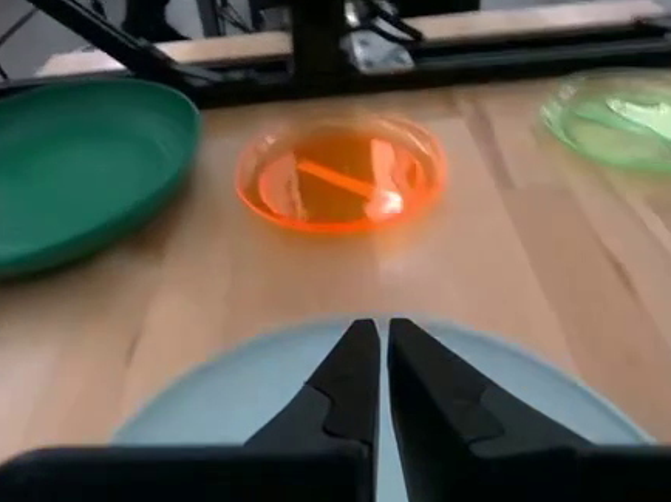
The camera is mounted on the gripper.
If only the left half of the picture were blacked out, would the green plate at column 48, row 170 be mostly blacked out too?
yes
Suppose the image is mirrored so that its left and right trade places. Is the green plate at column 48, row 170 then on the left or right side?
right
